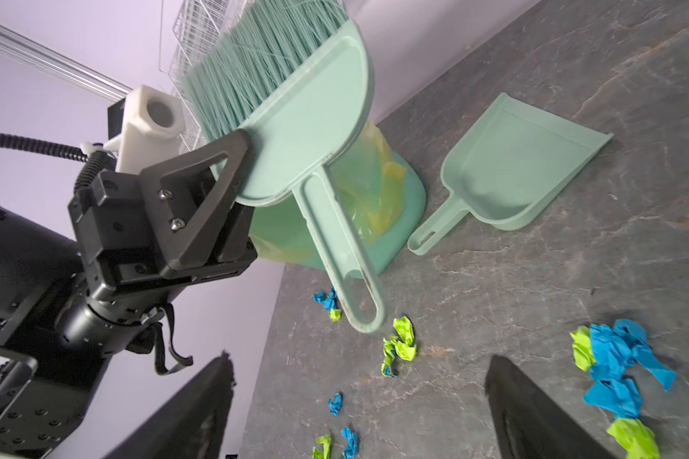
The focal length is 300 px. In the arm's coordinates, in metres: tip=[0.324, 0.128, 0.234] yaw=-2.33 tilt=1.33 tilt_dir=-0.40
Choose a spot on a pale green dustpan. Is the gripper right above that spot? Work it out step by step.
Pale green dustpan: pixel (524, 150)
Spot straight below the gripper: (624, 413)
Error right in the picture ≈ 0.014 m, ignoring height (the point only appears left of the landing spot because of the viewpoint)
Error up in the picture ≈ 0.228 m
Picture right, in the arm's axes = (cos(yaw), sin(yaw)) = (cos(-2.33), sin(-2.33)) = (-0.688, -0.725)
Picture up, in the arm's axes = (-sin(yaw), cos(yaw)) = (0.725, -0.688)
Move = error right * picture right + error up * picture up = 0.014 * (-0.688, -0.725) + 0.228 * (0.725, -0.688) = (0.156, -0.167) m
Goal = tip + move = (0.324, 0.128) + (0.156, -0.167) = (0.480, -0.039) m
Length of the move = sqrt(0.156^2 + (-0.167)^2) = 0.229 m
Lined up (within 0.02 m)? 0.229 >= 0.02, so no
